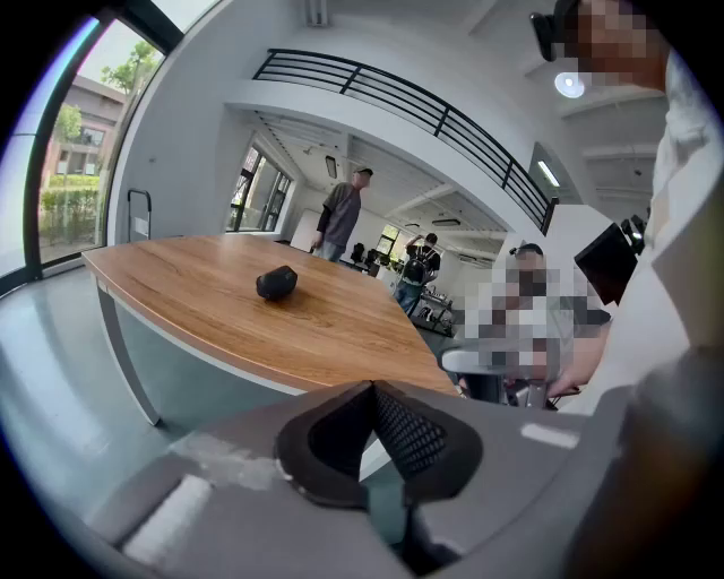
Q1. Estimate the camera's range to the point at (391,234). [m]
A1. Roughly 5.73 m

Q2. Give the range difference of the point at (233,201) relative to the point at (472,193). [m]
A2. Roughly 0.73 m

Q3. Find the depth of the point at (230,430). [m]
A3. Roughly 0.05 m

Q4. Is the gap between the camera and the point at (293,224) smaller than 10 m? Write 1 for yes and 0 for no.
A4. 1

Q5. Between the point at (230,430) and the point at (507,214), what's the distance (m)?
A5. Roughly 3.47 m

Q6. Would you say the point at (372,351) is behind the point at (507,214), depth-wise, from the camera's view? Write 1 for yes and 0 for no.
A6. 0

